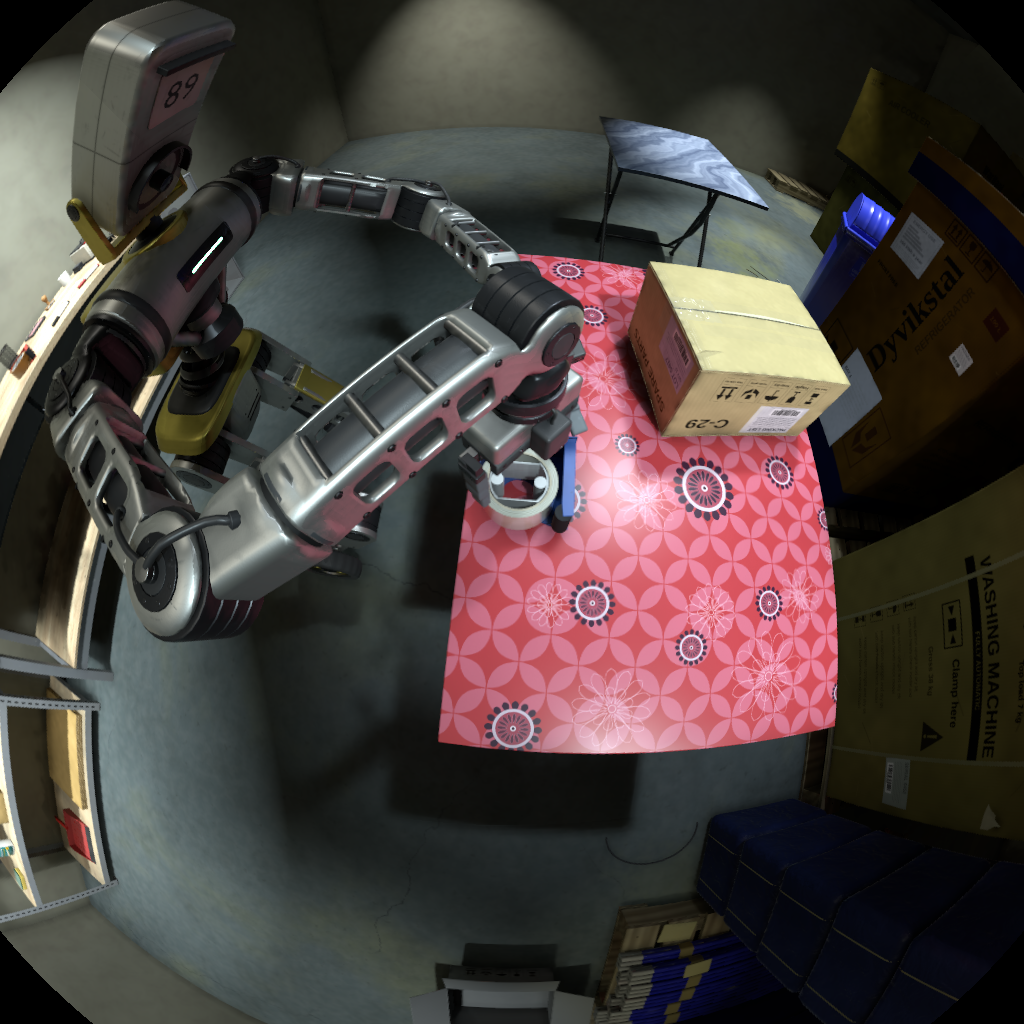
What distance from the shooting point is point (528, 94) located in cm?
245.0

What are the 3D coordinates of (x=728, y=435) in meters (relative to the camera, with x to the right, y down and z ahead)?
(0.353, -0.125, 0.577)

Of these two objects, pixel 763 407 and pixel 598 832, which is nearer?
pixel 763 407

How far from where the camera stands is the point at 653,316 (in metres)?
0.529

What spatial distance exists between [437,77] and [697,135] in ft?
9.135

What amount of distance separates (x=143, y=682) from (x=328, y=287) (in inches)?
84.49

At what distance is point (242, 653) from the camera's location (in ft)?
3.735

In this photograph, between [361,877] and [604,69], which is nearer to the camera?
[361,877]

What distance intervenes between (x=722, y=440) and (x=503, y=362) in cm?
49.6

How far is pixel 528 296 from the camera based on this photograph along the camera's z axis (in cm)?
21.7

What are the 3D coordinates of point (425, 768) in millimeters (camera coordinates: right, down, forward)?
(-267, 792, 1036)

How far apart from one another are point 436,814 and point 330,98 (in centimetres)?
567.0

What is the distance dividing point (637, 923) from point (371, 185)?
1939mm

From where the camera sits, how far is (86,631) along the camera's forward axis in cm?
93.3

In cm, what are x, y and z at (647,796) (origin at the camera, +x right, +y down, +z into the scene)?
(43.3, 90.8, 99.7)

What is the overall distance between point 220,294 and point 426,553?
0.983 meters

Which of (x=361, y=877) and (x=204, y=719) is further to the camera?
(x=204, y=719)

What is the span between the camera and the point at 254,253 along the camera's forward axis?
200.3 cm

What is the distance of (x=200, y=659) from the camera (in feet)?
3.666

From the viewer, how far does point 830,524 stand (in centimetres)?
116.0

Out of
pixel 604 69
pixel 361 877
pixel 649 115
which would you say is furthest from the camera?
pixel 649 115

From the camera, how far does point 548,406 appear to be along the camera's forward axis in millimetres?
296

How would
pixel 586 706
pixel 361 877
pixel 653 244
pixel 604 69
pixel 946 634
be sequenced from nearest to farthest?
pixel 586 706, pixel 946 634, pixel 361 877, pixel 653 244, pixel 604 69
